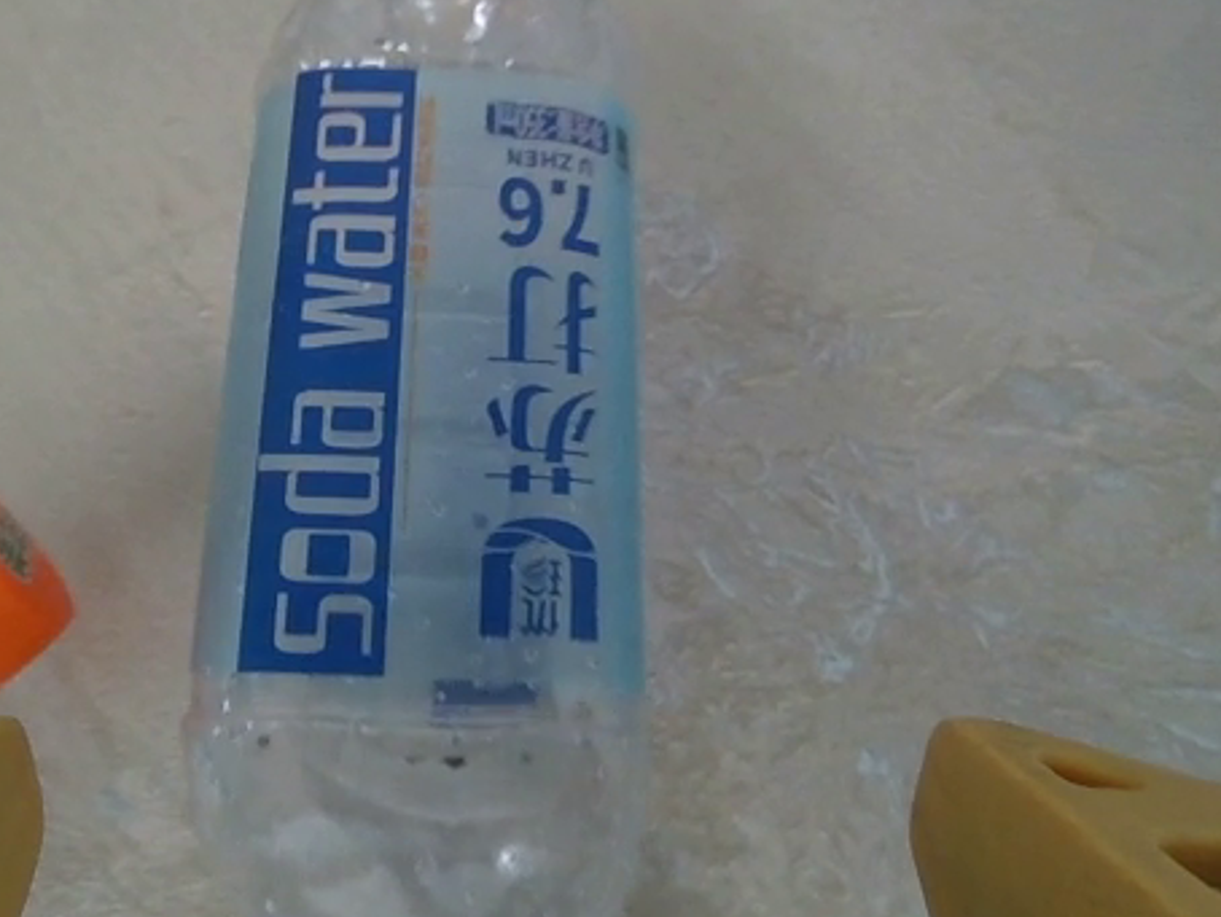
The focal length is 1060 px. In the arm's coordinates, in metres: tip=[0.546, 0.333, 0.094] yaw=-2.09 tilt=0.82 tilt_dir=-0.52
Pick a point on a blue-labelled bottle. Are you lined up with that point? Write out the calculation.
Blue-labelled bottle: at (415, 727)
Spot straight below the gripper: (474, 770)
Error right in the image: about -0.007 m
Error up in the image: about 0.004 m
Image right, in the arm's axes = (cos(yaw), sin(yaw)) = (cos(-2.09), sin(-2.09)) = (-0.496, -0.868)
Image up, in the arm's axes = (-sin(yaw), cos(yaw)) = (0.868, -0.496)
Move = error right * image right + error up * image up = -0.007 * (-0.496, -0.868) + 0.004 * (0.868, -0.496) = (0.007, 0.004) m
Goal = tip + move = (0.546, 0.333) + (0.007, 0.004) = (0.553, 0.337) m
Length of the move = sqrt(0.007^2 + 0.004^2) = 0.008 m
Lined up (within 0.02 m)? 0.008 < 0.02, so yes
